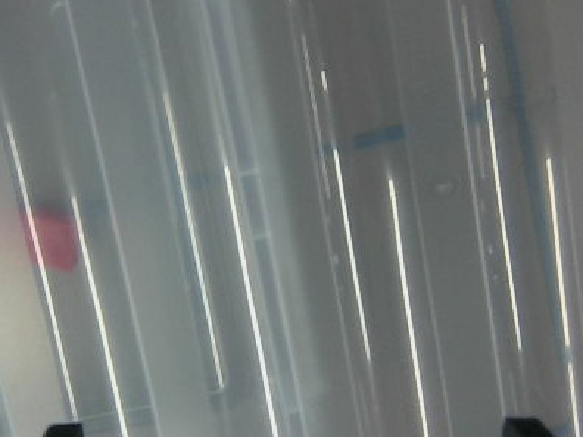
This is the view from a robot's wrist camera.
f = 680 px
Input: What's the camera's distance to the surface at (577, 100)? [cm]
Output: That's 28.8cm.
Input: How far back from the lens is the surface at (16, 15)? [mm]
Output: Roughly 260mm from the viewpoint.
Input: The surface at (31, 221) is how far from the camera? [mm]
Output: 277mm or so.
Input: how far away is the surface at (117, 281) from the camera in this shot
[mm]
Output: 285mm or so.
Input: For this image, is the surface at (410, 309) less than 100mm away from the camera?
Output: no
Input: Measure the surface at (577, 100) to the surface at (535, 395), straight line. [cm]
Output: Looks like 13.0cm.
